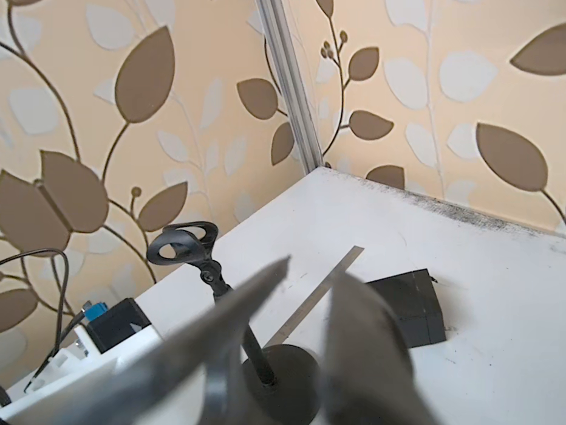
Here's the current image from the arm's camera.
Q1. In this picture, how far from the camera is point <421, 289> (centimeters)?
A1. Depth: 45.0 cm.

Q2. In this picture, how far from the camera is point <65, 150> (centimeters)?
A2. About 64.1 cm.

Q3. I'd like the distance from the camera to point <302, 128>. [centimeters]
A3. Roughly 84.9 cm from the viewpoint.

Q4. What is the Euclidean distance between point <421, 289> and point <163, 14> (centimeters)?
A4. About 55.6 cm, straight-line.

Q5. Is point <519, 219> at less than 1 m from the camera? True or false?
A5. True

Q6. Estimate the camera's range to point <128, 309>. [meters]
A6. The camera is 0.263 m from point <128, 309>.

